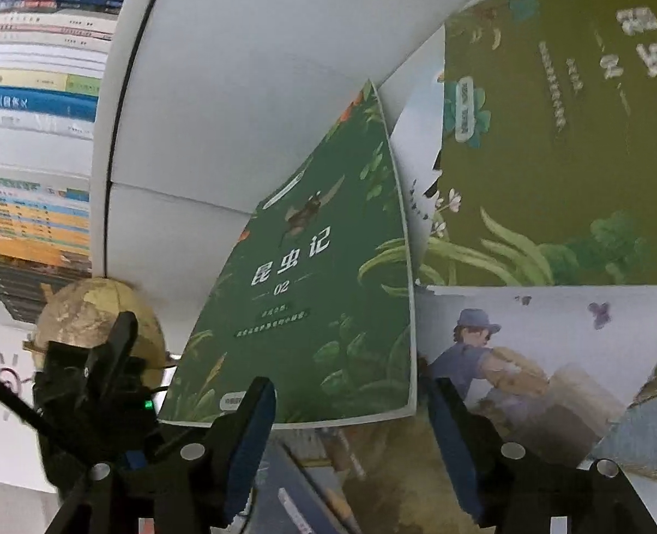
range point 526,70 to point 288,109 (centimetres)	17.5
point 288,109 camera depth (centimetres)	23.2
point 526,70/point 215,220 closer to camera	point 526,70
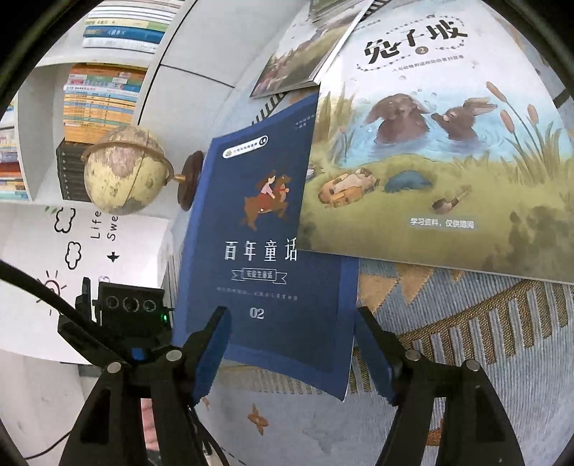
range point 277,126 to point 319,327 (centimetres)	17.9
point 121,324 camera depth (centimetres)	19.1
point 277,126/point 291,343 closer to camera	point 291,343
